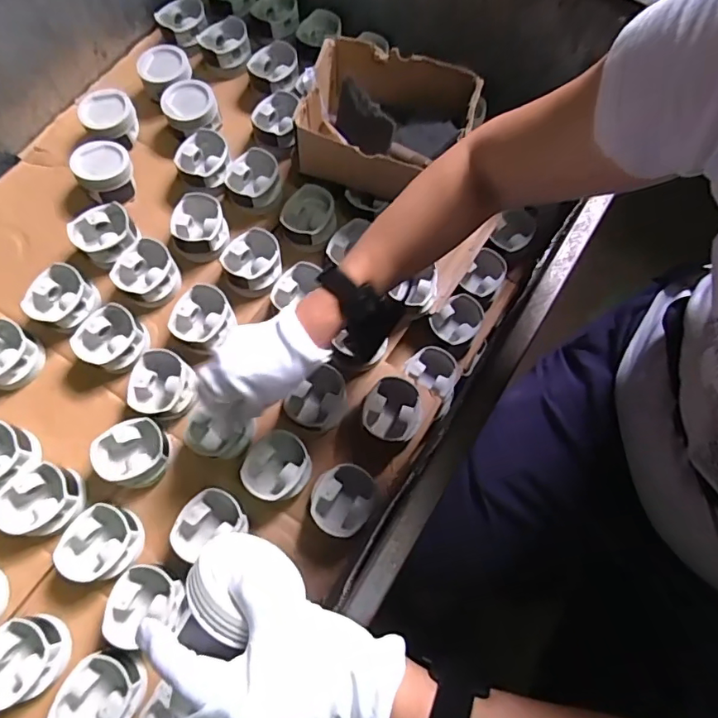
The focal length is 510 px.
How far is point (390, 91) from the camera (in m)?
0.62
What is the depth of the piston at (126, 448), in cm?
60.0
